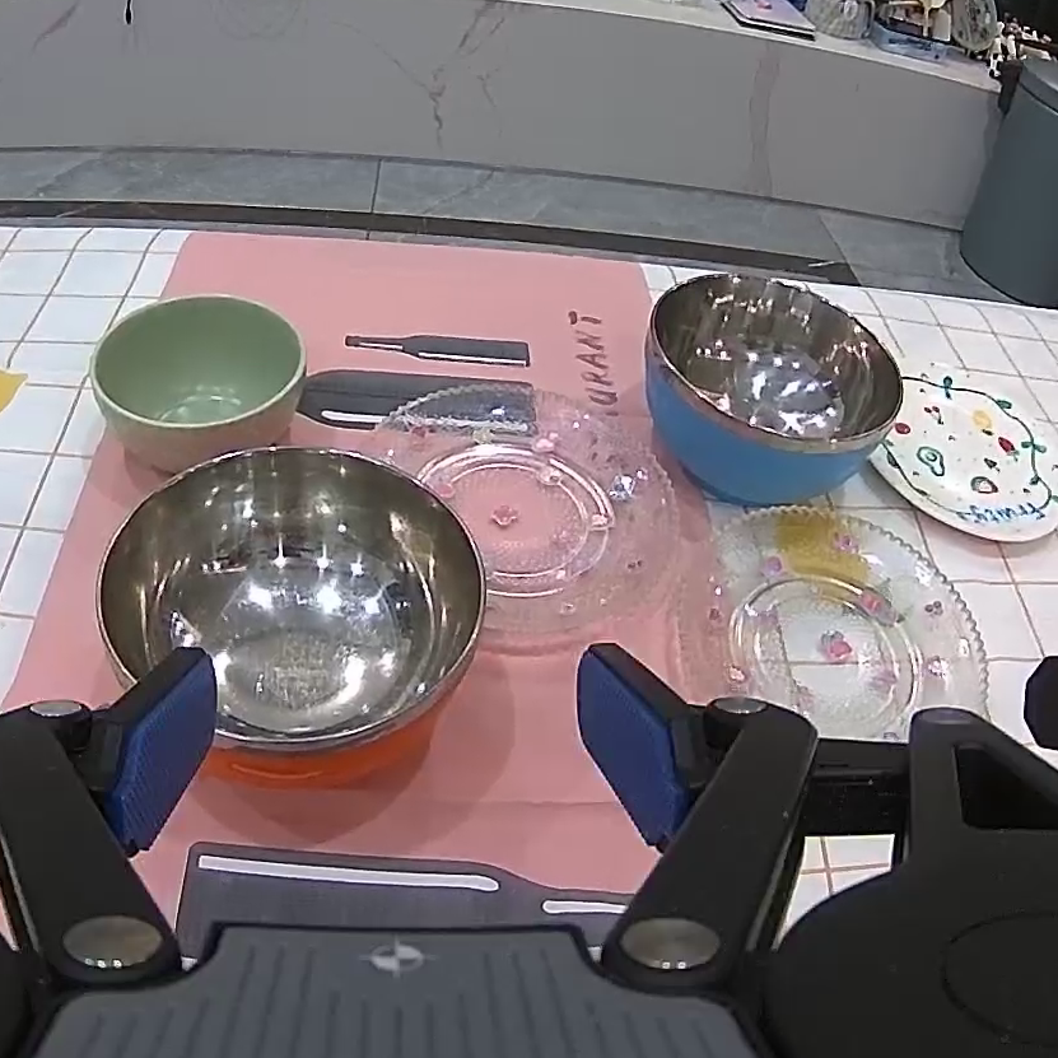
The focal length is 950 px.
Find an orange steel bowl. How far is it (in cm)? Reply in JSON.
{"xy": [289, 607], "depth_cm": 33.4}
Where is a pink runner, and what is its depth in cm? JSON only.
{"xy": [391, 302], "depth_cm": 54.4}
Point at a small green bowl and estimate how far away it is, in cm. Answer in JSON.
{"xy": [200, 382], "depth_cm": 44.6}
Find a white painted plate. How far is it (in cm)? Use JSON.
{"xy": [979, 467], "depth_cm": 45.4}
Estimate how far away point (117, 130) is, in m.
1.538
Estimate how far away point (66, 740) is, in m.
0.097
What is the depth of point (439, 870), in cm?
29.8
